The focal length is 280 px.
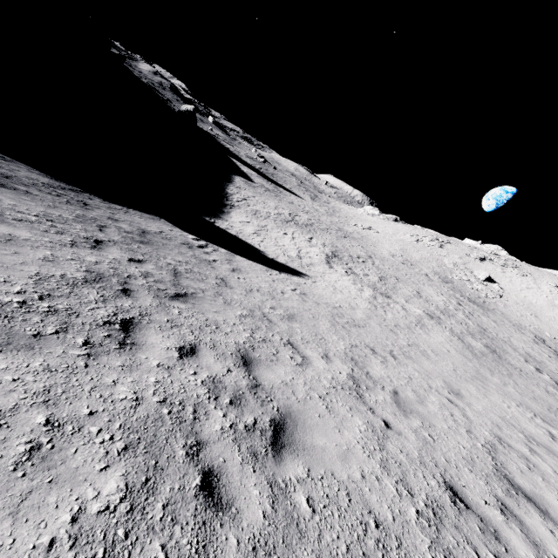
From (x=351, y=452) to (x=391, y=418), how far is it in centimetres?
220

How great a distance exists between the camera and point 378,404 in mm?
6266

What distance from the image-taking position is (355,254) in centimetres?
3078

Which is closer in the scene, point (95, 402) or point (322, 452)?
point (95, 402)

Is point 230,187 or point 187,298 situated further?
point 230,187

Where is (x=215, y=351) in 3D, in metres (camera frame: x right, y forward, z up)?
(-1.15, 5.10, -1.33)

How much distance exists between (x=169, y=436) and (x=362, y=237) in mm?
47469

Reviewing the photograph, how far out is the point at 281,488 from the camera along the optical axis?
2.95 meters

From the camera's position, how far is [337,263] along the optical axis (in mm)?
25156

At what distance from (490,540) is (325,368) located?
3.79 meters

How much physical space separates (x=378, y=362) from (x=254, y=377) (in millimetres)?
5616

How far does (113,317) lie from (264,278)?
9378mm

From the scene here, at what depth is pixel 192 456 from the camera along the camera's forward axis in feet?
9.15

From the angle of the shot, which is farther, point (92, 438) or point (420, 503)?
point (420, 503)

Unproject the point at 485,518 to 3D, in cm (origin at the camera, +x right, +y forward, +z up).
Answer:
(306, 414, -355)

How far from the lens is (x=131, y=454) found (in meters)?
2.50

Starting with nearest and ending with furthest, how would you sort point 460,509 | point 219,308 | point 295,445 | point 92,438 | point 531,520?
point 92,438, point 295,445, point 460,509, point 531,520, point 219,308

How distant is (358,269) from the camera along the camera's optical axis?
2580 centimetres

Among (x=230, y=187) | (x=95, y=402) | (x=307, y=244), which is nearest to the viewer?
(x=95, y=402)

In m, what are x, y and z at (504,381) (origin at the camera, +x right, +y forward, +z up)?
(10.45, 12.94, -4.75)

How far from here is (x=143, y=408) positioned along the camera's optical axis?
3057mm

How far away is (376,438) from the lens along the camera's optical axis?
4824mm

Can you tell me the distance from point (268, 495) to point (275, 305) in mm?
7599
